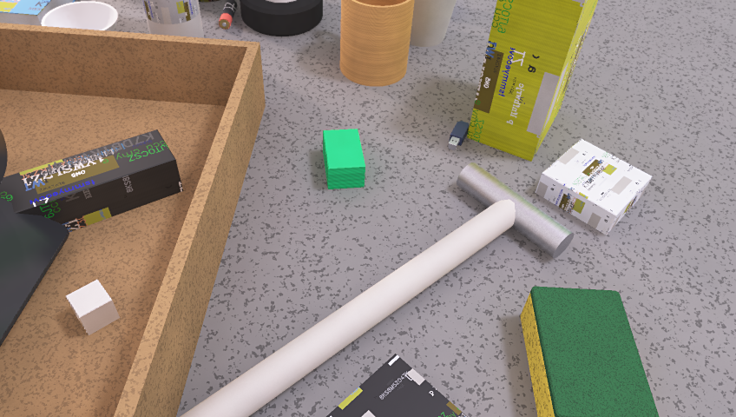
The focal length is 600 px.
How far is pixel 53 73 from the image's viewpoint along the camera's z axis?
23.85 inches

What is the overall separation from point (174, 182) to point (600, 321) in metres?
0.36

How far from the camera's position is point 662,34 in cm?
78.2

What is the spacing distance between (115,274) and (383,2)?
1.345ft

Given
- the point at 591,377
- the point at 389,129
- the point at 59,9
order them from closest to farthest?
1. the point at 591,377
2. the point at 389,129
3. the point at 59,9

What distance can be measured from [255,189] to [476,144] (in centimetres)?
22.6

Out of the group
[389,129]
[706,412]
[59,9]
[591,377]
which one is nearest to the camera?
[591,377]

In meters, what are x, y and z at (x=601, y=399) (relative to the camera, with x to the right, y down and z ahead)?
(0.148, 0.121, 0.378)

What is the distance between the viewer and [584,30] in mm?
560

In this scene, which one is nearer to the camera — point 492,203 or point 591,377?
point 591,377

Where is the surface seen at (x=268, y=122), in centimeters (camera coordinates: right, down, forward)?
(-10.2, -8.8, 61.3)

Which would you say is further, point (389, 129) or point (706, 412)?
point (389, 129)

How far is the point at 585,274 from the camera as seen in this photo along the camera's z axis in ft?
1.63

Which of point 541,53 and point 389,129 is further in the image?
point 389,129

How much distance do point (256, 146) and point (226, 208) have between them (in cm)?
11.1

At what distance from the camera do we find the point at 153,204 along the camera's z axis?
522mm

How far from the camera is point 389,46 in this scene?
633mm

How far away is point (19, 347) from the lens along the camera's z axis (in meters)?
0.42

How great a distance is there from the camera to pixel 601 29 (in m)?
0.78

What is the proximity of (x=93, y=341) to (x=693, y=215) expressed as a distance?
52.1cm

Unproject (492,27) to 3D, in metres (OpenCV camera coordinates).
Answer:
(0.109, -0.158, 0.521)

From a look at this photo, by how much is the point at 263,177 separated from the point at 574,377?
31.8 centimetres

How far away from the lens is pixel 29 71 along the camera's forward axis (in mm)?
606
